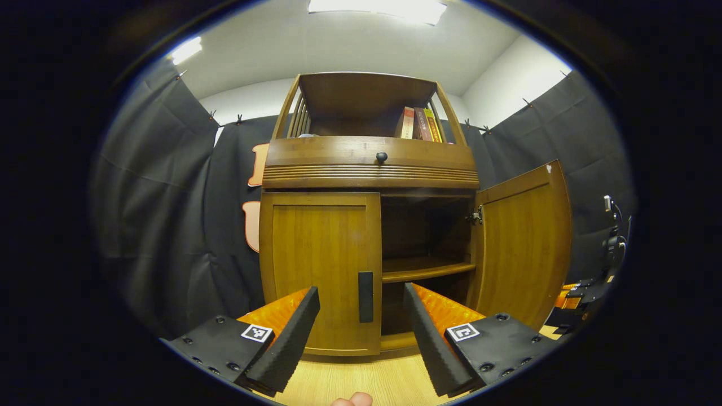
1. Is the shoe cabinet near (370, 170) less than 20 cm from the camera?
no
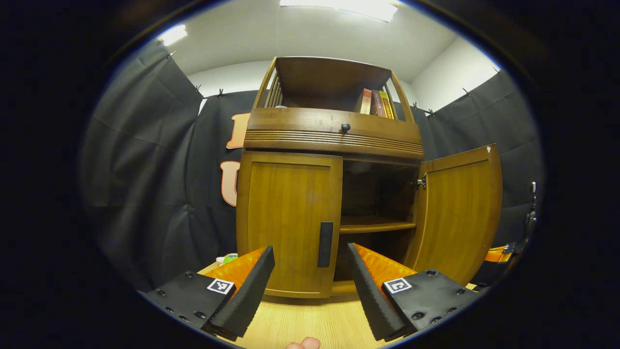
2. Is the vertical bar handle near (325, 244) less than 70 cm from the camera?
yes
